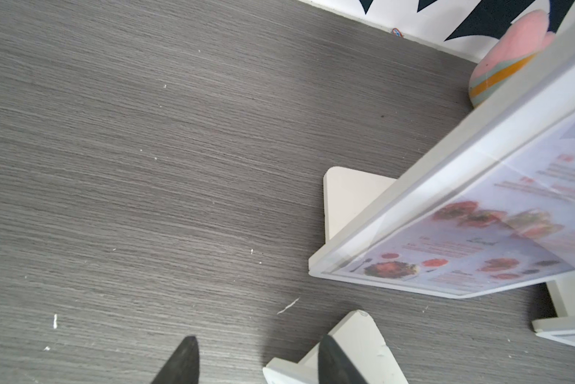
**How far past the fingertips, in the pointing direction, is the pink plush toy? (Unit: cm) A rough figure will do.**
23

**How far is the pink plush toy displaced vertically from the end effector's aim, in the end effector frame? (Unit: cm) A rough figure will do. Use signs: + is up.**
12

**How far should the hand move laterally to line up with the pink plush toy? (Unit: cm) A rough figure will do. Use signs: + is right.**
28

